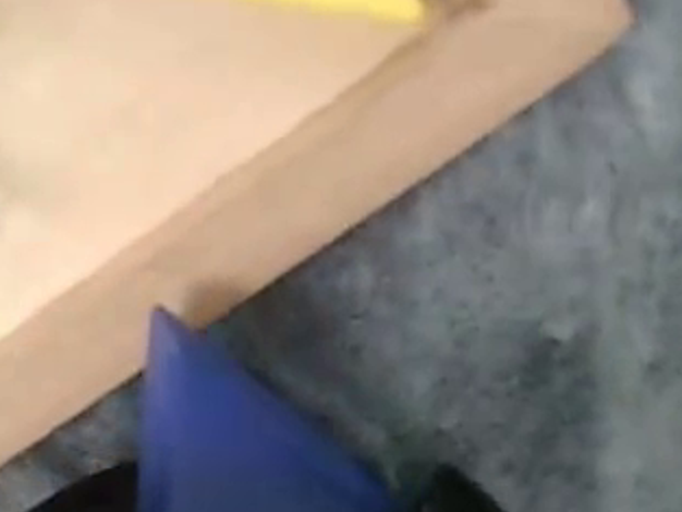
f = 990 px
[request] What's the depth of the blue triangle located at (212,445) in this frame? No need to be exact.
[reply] 11cm
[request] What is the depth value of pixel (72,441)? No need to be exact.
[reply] 12cm
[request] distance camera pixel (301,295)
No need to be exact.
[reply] 12cm
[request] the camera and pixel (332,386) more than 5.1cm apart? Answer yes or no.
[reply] yes
